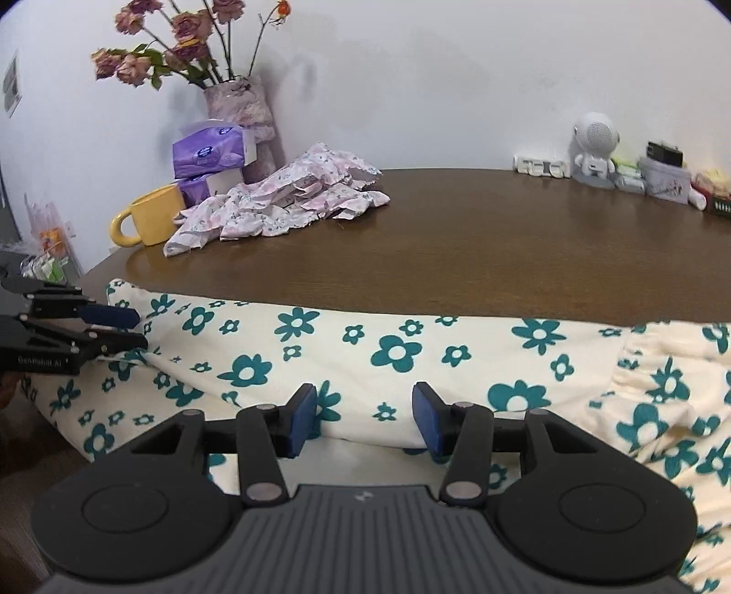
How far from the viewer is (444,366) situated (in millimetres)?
171

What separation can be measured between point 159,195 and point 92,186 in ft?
3.036

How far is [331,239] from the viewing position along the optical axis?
1.202 feet

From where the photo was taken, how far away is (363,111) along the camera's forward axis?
59.8 centimetres

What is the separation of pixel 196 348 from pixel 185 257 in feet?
0.763

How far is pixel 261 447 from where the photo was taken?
7.1cm

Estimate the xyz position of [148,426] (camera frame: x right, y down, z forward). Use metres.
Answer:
(-0.125, 0.067, 0.160)

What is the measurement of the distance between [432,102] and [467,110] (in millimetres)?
68

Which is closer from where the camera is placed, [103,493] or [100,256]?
[103,493]

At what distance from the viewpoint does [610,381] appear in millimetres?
132

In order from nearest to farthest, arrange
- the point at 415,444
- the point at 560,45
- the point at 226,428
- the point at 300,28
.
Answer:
the point at 226,428 < the point at 415,444 < the point at 560,45 < the point at 300,28

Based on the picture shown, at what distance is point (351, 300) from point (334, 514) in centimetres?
21.5

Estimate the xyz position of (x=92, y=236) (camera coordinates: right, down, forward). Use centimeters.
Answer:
(-118.0, -31.3, 110.6)

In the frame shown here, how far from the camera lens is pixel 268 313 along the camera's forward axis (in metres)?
0.234

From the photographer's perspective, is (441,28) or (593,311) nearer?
(593,311)

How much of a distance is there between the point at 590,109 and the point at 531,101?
120 millimetres

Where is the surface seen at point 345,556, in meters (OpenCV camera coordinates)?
(-0.003, 0.036, 0.040)

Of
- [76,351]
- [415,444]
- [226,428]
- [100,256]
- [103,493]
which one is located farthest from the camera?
[100,256]

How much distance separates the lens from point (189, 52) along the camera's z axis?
41.8 cm

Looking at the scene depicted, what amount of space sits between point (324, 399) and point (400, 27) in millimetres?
651

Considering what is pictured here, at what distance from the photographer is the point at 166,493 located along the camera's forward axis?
49mm

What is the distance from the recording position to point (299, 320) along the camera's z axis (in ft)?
0.735

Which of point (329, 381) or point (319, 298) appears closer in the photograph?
point (329, 381)
